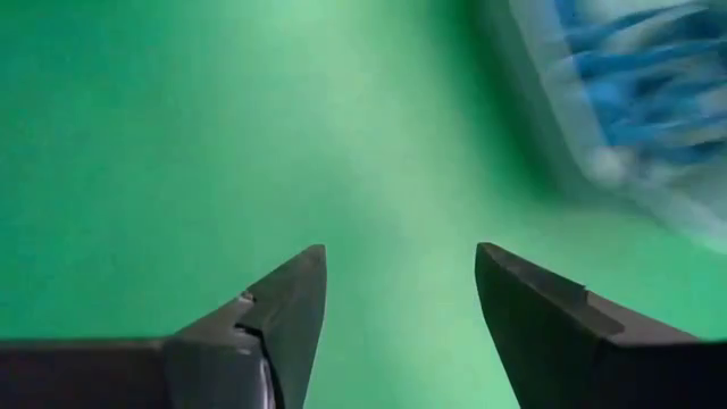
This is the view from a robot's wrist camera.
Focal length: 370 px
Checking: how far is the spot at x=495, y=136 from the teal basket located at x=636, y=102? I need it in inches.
~3.6 in

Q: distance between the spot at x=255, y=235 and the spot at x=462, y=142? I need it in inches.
~6.3 in

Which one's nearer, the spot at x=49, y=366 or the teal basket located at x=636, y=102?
the spot at x=49, y=366

